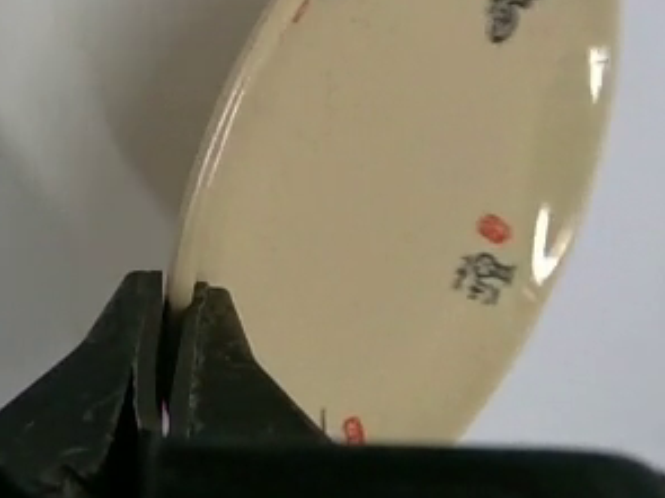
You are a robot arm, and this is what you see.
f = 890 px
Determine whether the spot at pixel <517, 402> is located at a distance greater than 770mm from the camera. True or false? false
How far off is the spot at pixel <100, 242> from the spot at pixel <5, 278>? 24mm
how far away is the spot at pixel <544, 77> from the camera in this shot 225mm
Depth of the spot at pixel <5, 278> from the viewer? 191mm
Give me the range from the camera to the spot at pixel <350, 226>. 197mm
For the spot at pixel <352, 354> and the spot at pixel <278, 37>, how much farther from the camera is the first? 76mm
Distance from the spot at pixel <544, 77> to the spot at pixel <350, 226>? 67mm
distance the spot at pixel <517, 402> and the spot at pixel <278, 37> 237mm
